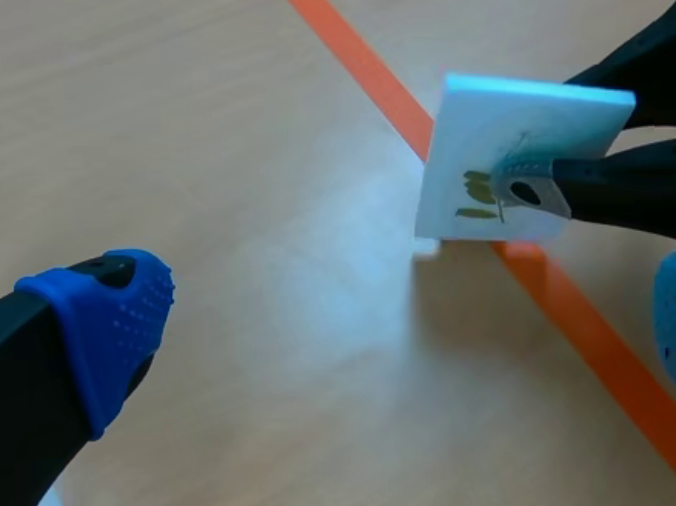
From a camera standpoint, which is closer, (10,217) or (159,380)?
(159,380)

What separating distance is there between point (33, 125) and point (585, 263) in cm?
27.7

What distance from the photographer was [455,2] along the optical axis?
1.100 ft

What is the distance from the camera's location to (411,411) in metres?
0.236

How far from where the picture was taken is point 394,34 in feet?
1.072

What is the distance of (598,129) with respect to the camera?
0.197m

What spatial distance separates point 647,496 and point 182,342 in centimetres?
18.9

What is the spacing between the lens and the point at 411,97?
307 mm

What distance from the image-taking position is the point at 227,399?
0.242 meters

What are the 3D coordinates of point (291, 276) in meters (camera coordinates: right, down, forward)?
(-0.020, 0.010, 0.265)

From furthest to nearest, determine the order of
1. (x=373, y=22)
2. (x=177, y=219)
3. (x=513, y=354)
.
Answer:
1. (x=373, y=22)
2. (x=177, y=219)
3. (x=513, y=354)

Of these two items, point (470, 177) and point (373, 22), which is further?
point (373, 22)

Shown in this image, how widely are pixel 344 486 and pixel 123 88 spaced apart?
229 mm

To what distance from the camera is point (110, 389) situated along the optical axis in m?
0.099

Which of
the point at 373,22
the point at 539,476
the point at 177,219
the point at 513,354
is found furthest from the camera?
the point at 373,22

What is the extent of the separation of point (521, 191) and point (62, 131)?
229mm

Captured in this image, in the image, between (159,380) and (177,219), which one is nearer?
(159,380)

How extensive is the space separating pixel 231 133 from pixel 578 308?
0.182 m

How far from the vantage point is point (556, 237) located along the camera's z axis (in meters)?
0.263

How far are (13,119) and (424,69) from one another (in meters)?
0.213

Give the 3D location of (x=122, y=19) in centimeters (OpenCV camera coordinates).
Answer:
(-12.1, -13.2, 34.4)

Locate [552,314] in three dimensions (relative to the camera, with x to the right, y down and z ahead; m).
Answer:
(0.090, 0.026, 0.250)

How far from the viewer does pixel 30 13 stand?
0.351 m
